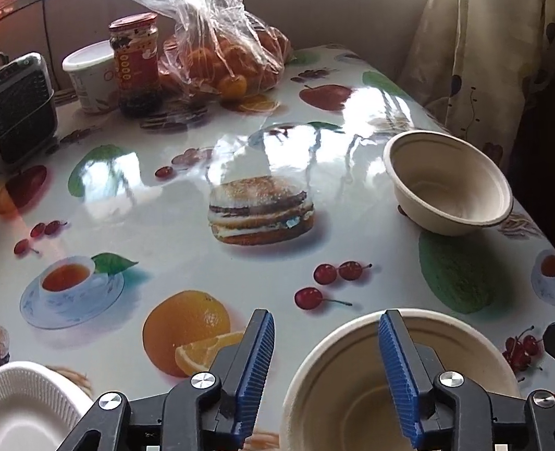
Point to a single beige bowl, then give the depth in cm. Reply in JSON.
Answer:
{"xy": [448, 187], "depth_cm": 30.4}

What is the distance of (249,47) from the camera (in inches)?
15.71

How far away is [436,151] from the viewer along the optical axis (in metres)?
0.299

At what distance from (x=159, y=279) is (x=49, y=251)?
12.7 cm

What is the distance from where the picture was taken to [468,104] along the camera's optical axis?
476 millimetres

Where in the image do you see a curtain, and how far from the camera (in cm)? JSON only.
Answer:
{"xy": [482, 17], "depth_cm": 38.1}

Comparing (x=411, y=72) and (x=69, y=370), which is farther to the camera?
(x=411, y=72)

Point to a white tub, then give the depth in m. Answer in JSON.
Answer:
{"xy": [88, 74], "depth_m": 0.353}

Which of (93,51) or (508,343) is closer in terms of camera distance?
(508,343)

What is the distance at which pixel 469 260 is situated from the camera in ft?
0.821

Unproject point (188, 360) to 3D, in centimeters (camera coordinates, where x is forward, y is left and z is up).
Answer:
(19.4, 6.1, -8.8)

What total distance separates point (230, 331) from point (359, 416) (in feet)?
0.334

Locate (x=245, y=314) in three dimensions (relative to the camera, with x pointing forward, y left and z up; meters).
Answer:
(0.218, 0.024, -0.061)

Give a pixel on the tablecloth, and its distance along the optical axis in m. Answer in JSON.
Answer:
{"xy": [169, 210], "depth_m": 0.280}

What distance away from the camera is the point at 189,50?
39.0cm

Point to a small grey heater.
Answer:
(15, 115)

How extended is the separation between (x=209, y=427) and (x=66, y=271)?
0.235 metres

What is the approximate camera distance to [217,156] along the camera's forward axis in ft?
1.099

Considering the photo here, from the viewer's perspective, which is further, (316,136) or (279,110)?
(279,110)

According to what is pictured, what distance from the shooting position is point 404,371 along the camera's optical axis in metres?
0.076

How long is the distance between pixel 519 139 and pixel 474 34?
1.836 ft

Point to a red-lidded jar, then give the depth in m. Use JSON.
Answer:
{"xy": [134, 62], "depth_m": 0.338}

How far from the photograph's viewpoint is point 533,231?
27.0 cm
